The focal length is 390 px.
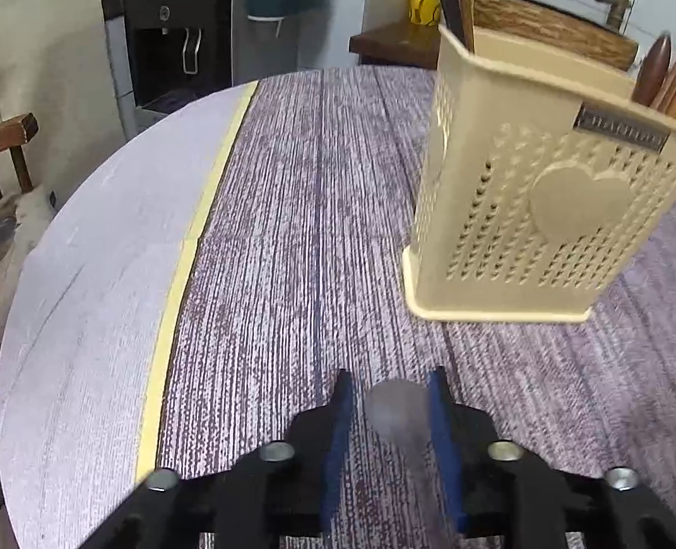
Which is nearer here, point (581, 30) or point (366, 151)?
point (366, 151)

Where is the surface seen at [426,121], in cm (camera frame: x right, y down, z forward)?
(9.5, -17.3, 40.3)

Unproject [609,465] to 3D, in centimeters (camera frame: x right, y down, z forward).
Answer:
(14.8, 10.8, 15.8)

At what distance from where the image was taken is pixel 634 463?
15.5 centimetres

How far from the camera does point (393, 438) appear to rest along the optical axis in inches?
7.00

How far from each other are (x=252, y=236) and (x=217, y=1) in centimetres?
55.2

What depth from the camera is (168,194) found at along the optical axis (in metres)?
0.301

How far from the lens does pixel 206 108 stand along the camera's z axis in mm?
411

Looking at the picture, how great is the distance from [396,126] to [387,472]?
1.117 feet

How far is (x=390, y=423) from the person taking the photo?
18.3 centimetres

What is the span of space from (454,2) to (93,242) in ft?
0.951

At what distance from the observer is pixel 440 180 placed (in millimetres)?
165

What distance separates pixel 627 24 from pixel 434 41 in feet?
1.967

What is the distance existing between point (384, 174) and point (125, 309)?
0.750ft

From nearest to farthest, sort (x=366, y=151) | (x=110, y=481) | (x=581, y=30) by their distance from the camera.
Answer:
(x=110, y=481)
(x=366, y=151)
(x=581, y=30)

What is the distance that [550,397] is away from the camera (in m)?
0.190

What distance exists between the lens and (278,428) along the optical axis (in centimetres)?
18.0

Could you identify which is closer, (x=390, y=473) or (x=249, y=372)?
(x=390, y=473)

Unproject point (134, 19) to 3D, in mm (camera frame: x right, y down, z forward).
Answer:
(-469, -548, 625)

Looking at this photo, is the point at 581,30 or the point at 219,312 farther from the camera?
the point at 581,30

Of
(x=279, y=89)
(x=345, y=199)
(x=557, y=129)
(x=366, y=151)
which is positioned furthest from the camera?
(x=279, y=89)

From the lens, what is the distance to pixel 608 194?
14.4 cm

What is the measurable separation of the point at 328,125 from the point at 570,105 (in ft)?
0.977
